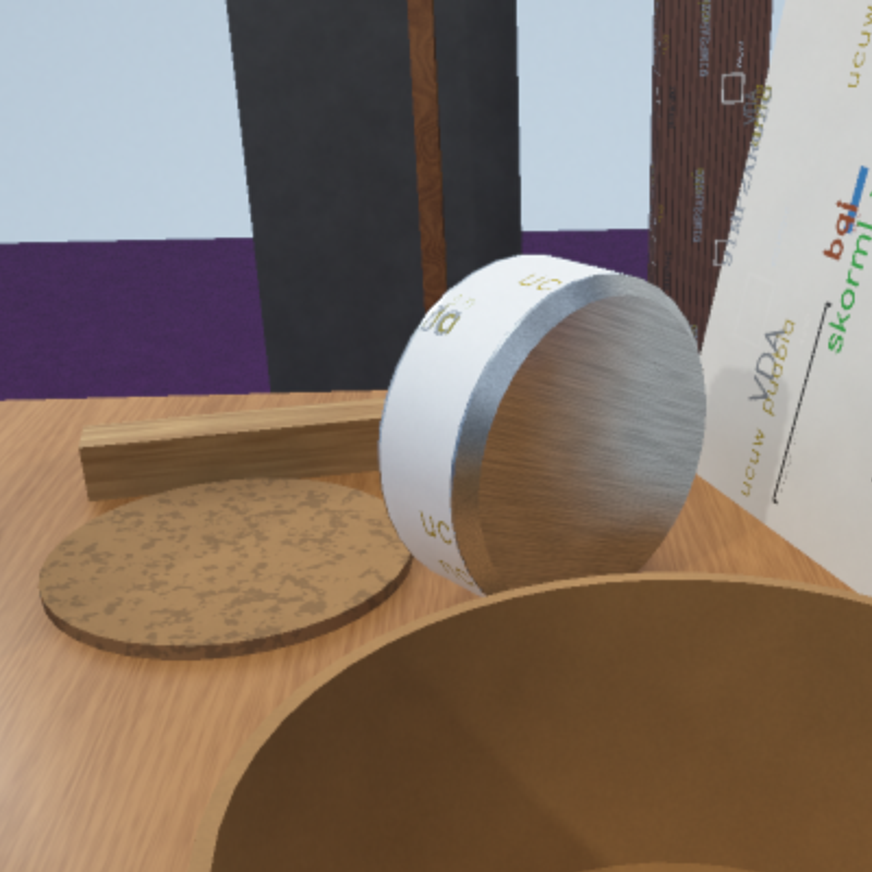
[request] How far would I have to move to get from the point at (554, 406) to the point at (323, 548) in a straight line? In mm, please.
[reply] 93
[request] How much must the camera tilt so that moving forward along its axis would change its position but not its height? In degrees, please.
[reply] 22
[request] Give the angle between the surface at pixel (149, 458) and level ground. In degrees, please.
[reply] 90
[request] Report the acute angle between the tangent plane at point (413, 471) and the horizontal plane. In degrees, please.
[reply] 85
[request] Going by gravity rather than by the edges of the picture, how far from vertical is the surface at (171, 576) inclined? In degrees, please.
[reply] 90
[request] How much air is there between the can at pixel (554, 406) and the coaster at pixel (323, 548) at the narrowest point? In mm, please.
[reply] 15
